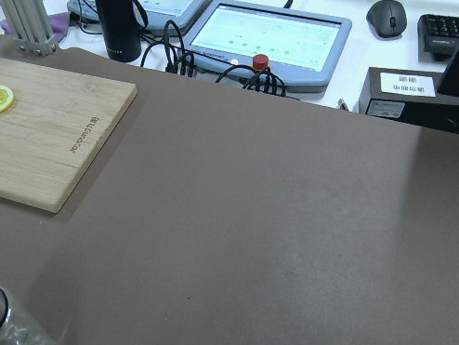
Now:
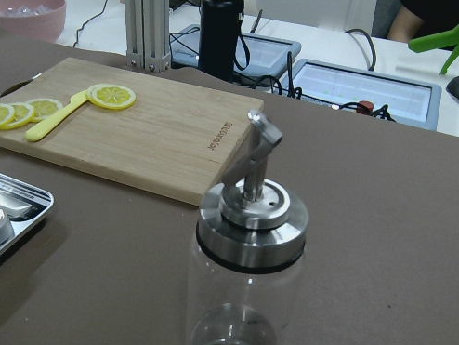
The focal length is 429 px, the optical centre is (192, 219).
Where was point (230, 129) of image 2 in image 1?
[95, 125]
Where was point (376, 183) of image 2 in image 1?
[220, 171]
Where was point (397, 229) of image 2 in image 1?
[221, 220]
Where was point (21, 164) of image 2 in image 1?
out of view
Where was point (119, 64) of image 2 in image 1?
[11, 50]
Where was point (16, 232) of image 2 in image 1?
out of view
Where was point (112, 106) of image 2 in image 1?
out of view
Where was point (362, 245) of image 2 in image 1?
[186, 240]
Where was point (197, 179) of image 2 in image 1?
[52, 188]
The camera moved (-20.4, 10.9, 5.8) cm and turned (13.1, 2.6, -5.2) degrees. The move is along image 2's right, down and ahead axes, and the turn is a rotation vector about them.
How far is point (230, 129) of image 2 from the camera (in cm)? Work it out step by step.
Match in image 1: (95, 125)
Lens distortion: small
Without the rotation = (95, 125) rotated by (-13.1, -2.6, 5.2) degrees = (81, 215)
Disparity in x = 81 - 230 = -149 px
Pixels from centre = 81 - 192 = -111 px
Depth = (focal length × move right - pixels from centre × move ahead) / disparity = (429 × (-20.4) - (-111) × 5.8) / (-149) = (-8751.6 - (-643.8)) / (-149) = -8107.8 / (-149) = 54.4 cm
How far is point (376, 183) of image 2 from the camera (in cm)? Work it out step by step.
Match in image 1: (220, 171)
Lens distortion: small
Without the rotation = (220, 171) rotated by (-13.1, -2.6, 5.2) degrees = (200, 271)
Disparity in x = 200 - 376 = -176 px
Pixels from centre = 200 - 192 = 8 px
Depth = (focal length × move right - pixels from centre × move ahead) / disparity = (429 × (-20.4) - 8 × 5.8) / (-176) = (-8751.6 - 46.4) / (-176) = -8798 / (-176) = 50.0 cm
